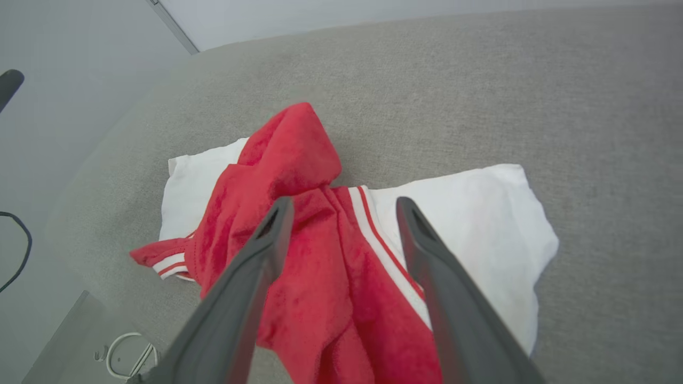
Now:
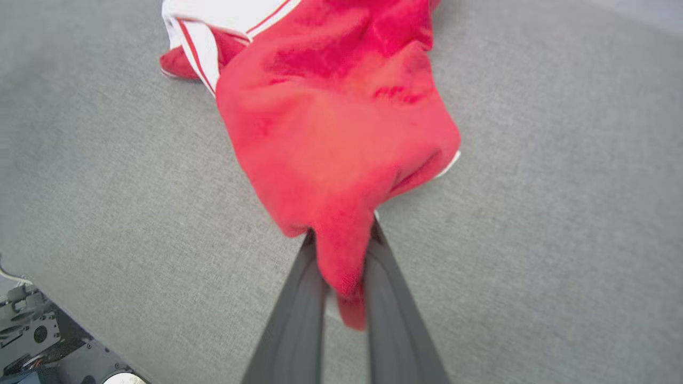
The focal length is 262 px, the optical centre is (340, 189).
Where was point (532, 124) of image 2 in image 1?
[610, 105]
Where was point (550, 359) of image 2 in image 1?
out of view
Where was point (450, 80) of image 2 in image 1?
[513, 93]
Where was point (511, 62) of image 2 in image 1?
[563, 66]
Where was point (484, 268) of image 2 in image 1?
[624, 243]
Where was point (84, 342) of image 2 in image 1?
out of view
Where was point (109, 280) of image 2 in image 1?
hidden
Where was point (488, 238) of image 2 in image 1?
[615, 213]
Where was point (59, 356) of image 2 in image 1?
out of view
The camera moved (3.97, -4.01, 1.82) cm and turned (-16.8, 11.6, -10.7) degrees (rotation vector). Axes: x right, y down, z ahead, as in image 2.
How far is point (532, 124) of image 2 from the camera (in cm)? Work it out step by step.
Match in image 1: (610, 105)
Lens distortion: too large to triangulate
Estimated depth ~ 19.7 cm
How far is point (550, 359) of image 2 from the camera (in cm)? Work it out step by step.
Match in image 1: out of view, so can't triangulate
Estimated depth ~ 15.7 cm
